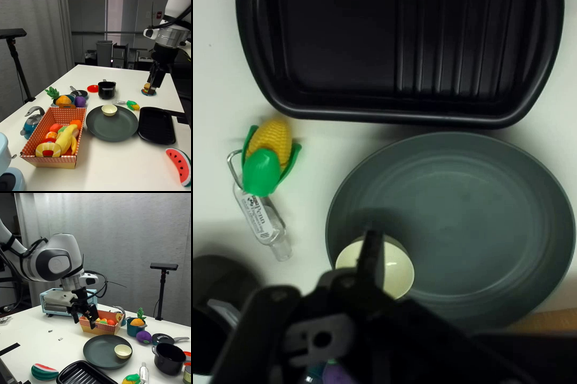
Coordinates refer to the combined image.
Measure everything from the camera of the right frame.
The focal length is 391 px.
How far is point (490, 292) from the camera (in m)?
0.46
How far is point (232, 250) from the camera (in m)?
0.46
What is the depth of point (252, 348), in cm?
8.8
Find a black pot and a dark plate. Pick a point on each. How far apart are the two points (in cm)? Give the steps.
Black pot: pixel (203, 285), depth: about 40.0 cm
Dark plate: pixel (474, 214), depth: about 41.7 cm
Gap in the image plane: about 28.9 cm
Depth gap = 41.7 - 40.0 = 1.7 cm
Distance = sqrt(gap in the image plane^2 + depth gap^2) = sqrt(28.9^2 + 1.7^2) = 28.9 cm
